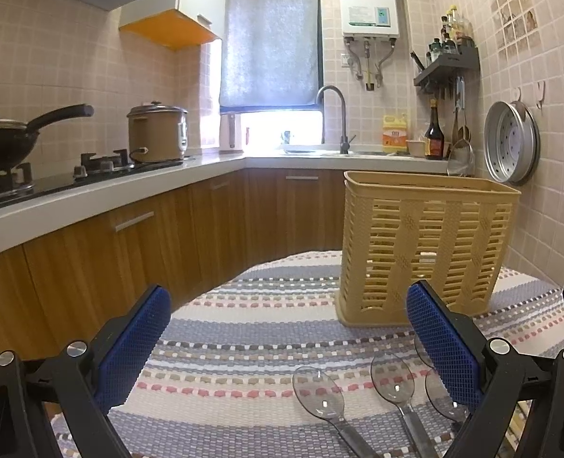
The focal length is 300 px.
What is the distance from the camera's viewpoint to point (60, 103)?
2.720ft

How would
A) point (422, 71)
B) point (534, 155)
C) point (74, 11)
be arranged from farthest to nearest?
1. point (422, 71)
2. point (74, 11)
3. point (534, 155)

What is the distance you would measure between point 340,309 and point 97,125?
1.273m

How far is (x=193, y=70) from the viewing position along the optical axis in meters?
1.510

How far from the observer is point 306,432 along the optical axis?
6.55 inches

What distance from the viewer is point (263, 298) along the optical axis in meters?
0.333

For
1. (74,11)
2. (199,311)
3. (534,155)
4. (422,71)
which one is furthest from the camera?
(422,71)

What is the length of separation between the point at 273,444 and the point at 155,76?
171.5 centimetres

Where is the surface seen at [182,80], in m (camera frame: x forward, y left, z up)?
(1.541, 0.613, 0.887)

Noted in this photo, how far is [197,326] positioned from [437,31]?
1820 millimetres

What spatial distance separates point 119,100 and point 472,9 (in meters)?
1.648

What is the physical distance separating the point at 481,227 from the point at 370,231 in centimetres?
11.6

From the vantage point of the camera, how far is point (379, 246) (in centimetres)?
25.0

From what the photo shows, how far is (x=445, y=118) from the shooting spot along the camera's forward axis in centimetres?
111.4

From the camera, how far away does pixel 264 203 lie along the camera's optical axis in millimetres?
1322

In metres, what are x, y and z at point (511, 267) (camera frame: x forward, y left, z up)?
(0.737, -0.740, -0.142)

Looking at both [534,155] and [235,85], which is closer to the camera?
[534,155]

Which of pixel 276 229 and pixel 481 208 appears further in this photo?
pixel 276 229

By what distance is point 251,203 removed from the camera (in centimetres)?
133.6

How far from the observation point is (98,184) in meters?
0.541

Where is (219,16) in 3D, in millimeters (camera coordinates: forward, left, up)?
(1309, 361, 1181)

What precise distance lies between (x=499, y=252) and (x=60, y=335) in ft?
2.226

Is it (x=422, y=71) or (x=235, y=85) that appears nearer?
(x=422, y=71)
